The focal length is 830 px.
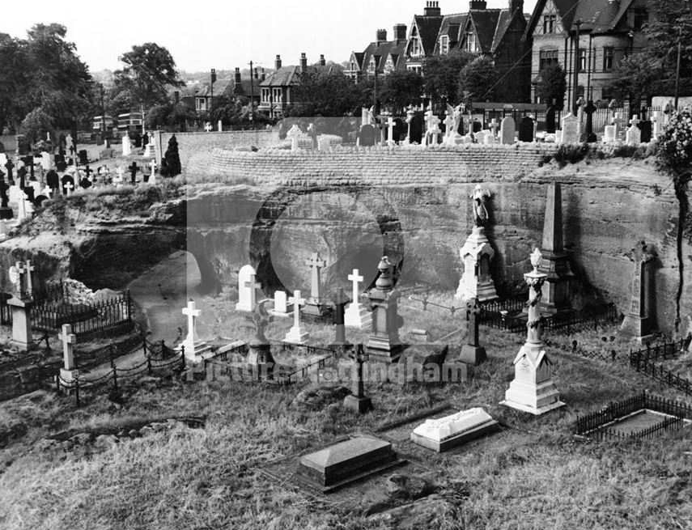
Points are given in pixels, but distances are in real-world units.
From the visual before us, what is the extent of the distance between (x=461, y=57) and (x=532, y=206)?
2366 cm

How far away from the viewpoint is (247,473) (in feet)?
45.3

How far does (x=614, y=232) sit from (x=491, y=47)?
28.2m

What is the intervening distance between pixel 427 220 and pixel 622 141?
6.54 meters

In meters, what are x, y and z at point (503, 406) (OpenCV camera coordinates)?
(3.20, 2.89, 16.97)

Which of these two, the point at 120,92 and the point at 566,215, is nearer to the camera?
the point at 566,215

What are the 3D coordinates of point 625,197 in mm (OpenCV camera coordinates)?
(7918, -1931, 23586)

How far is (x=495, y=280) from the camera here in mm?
26439

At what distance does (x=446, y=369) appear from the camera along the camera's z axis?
1880cm

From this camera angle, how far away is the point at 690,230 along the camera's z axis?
20803mm

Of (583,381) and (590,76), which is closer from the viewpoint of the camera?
(583,381)

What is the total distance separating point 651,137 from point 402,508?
57.9 feet

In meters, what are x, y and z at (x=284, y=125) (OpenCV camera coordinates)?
(-3.24, -7.34, 43.34)

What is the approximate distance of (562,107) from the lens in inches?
1740

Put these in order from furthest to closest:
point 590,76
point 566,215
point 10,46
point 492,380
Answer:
point 10,46 > point 590,76 > point 566,215 > point 492,380

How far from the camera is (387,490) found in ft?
42.4

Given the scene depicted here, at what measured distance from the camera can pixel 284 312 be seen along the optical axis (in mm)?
23909

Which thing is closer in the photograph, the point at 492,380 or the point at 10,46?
the point at 492,380

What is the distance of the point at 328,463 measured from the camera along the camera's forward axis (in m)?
13.2

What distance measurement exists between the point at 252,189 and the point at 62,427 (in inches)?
578

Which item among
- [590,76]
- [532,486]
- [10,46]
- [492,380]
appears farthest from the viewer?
[10,46]

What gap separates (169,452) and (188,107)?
42.7 metres

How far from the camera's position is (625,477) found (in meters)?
13.5
